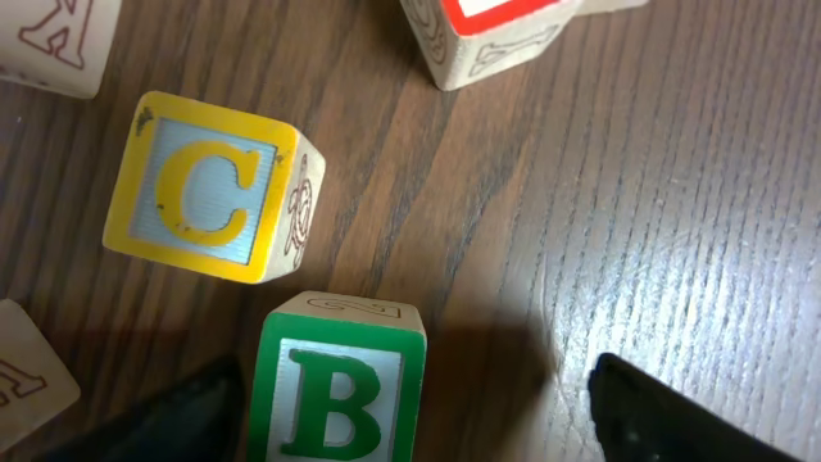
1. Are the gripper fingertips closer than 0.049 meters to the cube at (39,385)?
Nope
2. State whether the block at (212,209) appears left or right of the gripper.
Left
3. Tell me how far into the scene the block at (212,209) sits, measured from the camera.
0.075 meters
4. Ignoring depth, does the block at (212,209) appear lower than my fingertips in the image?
Nope
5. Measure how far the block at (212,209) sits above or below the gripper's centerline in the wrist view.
0.043 meters up
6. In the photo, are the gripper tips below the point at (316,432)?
Nope
